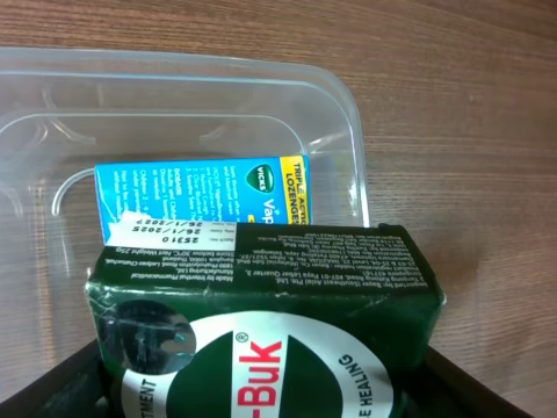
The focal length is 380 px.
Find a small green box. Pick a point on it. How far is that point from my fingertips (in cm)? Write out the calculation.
Where the fingertips would meet: pixel (258, 343), depth: about 9.5 cm
Small green box: pixel (246, 309), depth: about 6.5 cm
Forward = object depth - fingertip depth = 6.5 - 9.5 = -3.0 cm
Right of the fingertips: about -0.2 cm
Down from the fingertips: about -1.6 cm
Distance = sqrt(forward^2 + right^2 + down^2) = sqrt((-3.0)^2 + (-0.2)^2 + (-1.6)^2) = 3.4 cm
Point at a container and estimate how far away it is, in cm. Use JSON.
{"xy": [22, 265], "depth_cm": 18.5}
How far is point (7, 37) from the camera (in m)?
0.19
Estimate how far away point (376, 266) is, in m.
0.07
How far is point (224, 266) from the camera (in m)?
0.07
